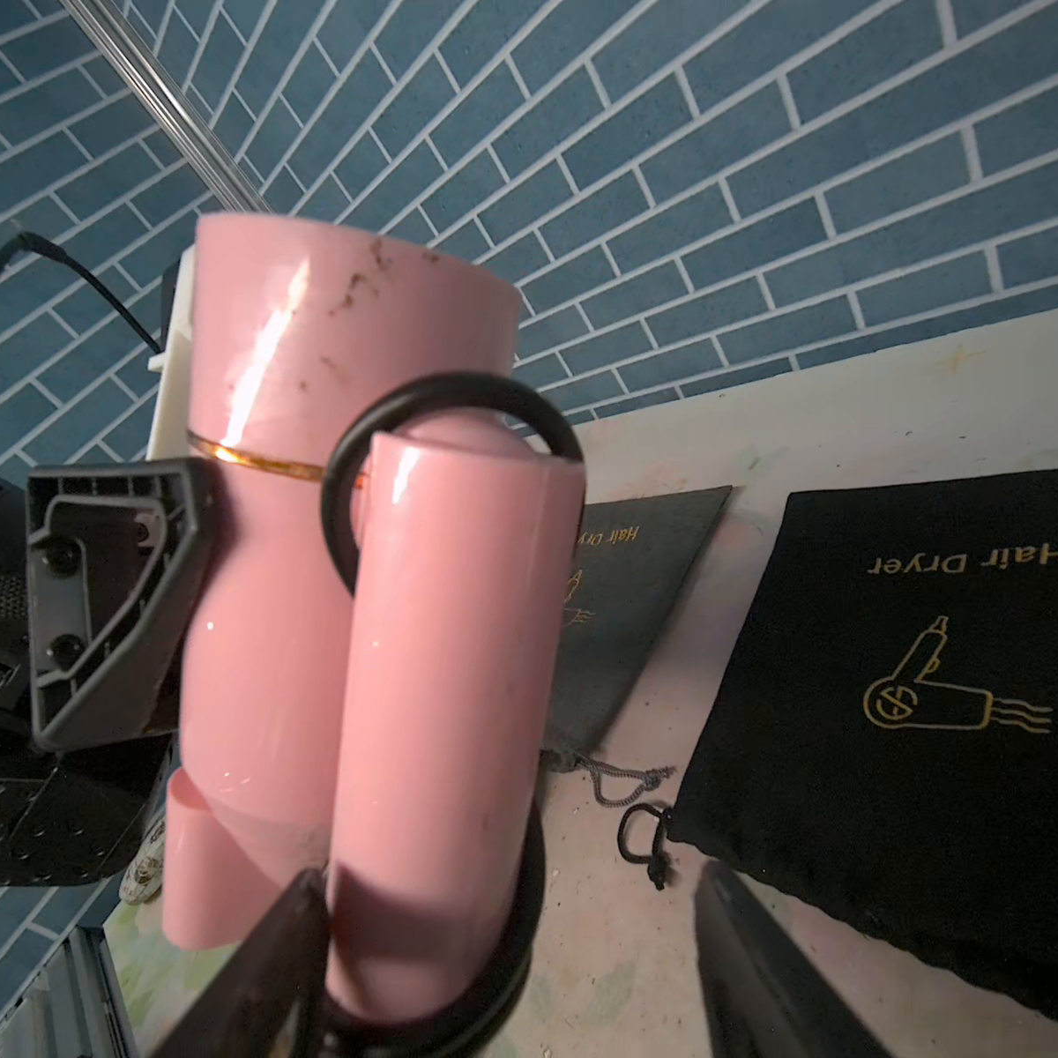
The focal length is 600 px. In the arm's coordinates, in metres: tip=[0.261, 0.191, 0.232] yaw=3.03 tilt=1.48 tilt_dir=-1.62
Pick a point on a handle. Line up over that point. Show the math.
Handle: at (441, 687)
Going straight down, the gripper lands at: (501, 887)
Gap right in the image ≈ 0.011 m, ignoring height (the point only appears left of the landing spot because of the viewpoint)
Gap up in the image ≈ 0.008 m
Image right, in the arm's axes = (cos(yaw), sin(yaw)) = (cos(3.03), sin(3.03)) = (-0.994, 0.111)
Image up, in the arm's axes = (-sin(yaw), cos(yaw)) = (-0.111, -0.994)
Move = gap right · image right + gap up · image up = 0.011 · (-0.994, 0.111) + 0.008 · (-0.111, -0.994) = (-0.012, -0.007) m
Goal = tip + move = (0.261, 0.191) + (-0.012, -0.007) = (0.249, 0.184) m
Distance to move = √((-0.012)² + (-0.007)²) = 0.014 m
Lined up before the move (within 0.02 m)? 0.014 < 0.02, so yes
